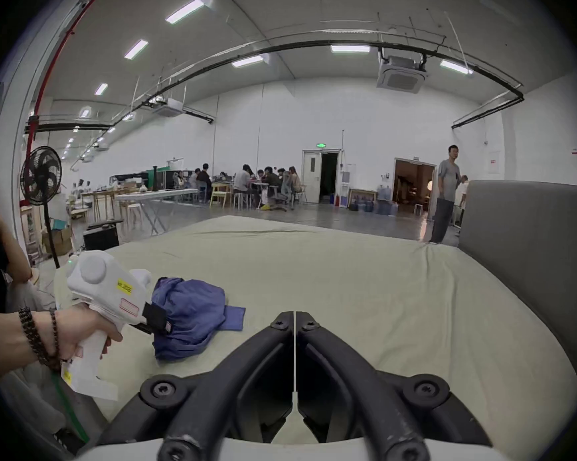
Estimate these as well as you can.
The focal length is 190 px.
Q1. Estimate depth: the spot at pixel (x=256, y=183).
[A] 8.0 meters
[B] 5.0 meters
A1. [B]

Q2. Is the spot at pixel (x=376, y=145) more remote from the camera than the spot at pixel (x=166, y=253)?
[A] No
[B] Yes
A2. [B]

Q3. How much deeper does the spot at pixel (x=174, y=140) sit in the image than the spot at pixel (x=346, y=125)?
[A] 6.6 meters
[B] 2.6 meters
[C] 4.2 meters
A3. [B]

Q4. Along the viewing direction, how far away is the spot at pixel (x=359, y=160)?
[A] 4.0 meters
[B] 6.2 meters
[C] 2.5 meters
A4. [B]

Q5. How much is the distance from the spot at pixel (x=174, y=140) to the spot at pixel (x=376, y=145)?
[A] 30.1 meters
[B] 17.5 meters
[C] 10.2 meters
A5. [C]

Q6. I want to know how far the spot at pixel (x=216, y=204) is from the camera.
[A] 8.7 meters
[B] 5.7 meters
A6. [B]

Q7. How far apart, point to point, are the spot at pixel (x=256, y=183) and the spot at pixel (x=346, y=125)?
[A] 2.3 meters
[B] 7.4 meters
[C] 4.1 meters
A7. [C]

